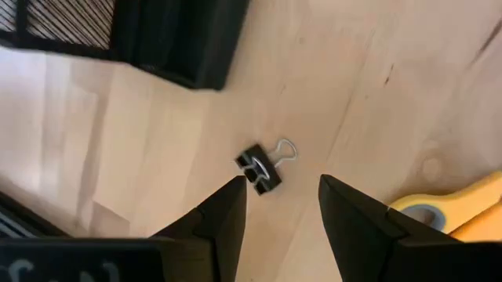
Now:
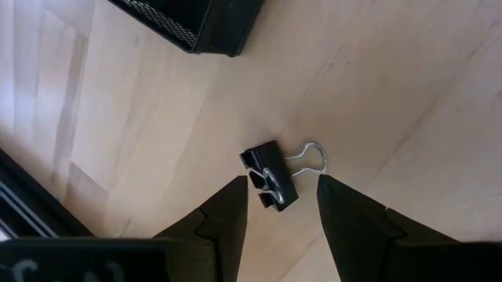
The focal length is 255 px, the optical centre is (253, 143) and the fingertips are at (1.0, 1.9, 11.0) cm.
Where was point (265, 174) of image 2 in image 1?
[254, 167]
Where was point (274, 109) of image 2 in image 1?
[253, 122]
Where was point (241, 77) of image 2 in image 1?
[227, 105]
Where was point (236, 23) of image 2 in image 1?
[219, 69]
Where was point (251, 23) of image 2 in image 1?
[228, 68]
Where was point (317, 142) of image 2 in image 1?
[286, 138]
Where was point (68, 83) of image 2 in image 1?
[91, 137]
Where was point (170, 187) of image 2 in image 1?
[183, 200]
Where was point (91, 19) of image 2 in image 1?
[110, 85]
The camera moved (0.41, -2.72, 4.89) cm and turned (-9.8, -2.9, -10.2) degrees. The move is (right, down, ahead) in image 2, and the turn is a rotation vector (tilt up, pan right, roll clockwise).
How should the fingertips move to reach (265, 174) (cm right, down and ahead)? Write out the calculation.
Same point in image 1: (254, 167)
Lens distortion: small
Corrected for the turn = (254, 167) rotated by (9.8, 2.9, 10.2) degrees = (266, 124)
Parallax in y = 124 - 174 = -50 px
Pixels from centre = 124 - 143 = -19 px
Depth = (focal length · move down - pixels from centre · move ahead) / parallax = (255 · (-2.72) - (-19) · 4.89) / (-50) = (-693.6 - (-92.91)) / (-50) = -600.69 / (-50) = 12.0 cm
Right of the camera = (x - centre x) · depth / focal length = (265 - 253) · 12.0 / 255 = 0.6 cm
Down from the camera = (y - centre y) · depth / focal length = (174 - 143) · 12.0 / 255 = 1.5 cm
Offset = (right, down, depth) - fingertips = (0.6, 1.5, 12.0) - (1.0, 1.9, 11.0) = (-0.4, -0.4, 1.0) cm
If I closed now, would that point be between the fingertips? maybe
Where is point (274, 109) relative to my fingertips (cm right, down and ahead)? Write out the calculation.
Same point in image 1: (253, 122)
Lens distortion: small
Corrected for the turn = (253, 122) rotated by (9.8, 2.9, 10.2) degrees = (274, 79)
Parallax in y = 79 - 109 = -30 px
Pixels from centre = 79 - 143 = -64 px
Depth = (focal length · move down - pixels from centre · move ahead) / parallax = (255 · (-2.72) - (-64) · 4.89) / (-30) = (-693.6 - (-312.96)) / (-30) = -380.64 / (-30) = 12.7 cm
Right of the camera = (x - centre x) · depth / focal length = (274 - 253) · 12.7 / 255 = 1.0 cm
Down from the camera = (y - centre y) · depth / focal length = (109 - 143) · 12.7 / 255 = -1.7 cm
Offset = (right, down, depth) - fingertips = (1.0, -1.7, 12.7) - (1.0, 1.9, 11.0) = (0.0, -3.6, 1.7) cm
If I closed now, would that point be between the fingertips? no
